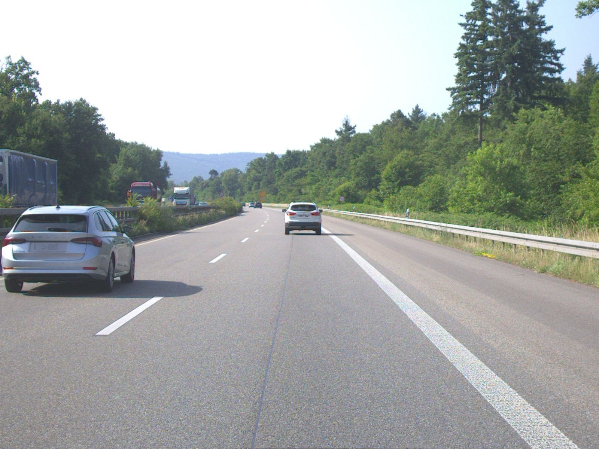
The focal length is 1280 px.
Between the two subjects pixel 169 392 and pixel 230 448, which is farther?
pixel 169 392

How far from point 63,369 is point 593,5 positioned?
28.5 meters

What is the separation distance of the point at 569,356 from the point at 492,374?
1868 mm

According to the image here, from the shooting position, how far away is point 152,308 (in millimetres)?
18505

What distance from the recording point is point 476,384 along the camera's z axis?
11069 millimetres

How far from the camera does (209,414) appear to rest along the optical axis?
9.37m

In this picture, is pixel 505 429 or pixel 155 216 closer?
pixel 505 429

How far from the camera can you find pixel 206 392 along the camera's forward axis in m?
10.4

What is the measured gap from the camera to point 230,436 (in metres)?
8.53

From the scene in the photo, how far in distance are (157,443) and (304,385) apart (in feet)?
9.10

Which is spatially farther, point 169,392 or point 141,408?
point 169,392

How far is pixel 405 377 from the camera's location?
38.0 feet

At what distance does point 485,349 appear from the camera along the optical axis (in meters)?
13.8

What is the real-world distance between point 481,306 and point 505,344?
5.18m

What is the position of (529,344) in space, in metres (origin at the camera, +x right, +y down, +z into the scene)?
(2.57, 1.34, 14.28)

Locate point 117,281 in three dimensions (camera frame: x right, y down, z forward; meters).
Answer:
(-2.96, 0.93, 20.96)

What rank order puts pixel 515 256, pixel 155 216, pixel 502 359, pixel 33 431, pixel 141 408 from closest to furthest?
pixel 33 431 → pixel 141 408 → pixel 502 359 → pixel 515 256 → pixel 155 216

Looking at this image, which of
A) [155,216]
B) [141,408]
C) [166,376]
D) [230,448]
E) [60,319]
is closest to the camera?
[230,448]

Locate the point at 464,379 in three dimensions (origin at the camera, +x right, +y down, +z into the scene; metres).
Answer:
(1.48, 1.38, 11.46)

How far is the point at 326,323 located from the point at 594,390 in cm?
627

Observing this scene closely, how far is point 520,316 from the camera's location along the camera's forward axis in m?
17.8

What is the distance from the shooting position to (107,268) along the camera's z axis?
20.0 m

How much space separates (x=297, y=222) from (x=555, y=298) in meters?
40.1
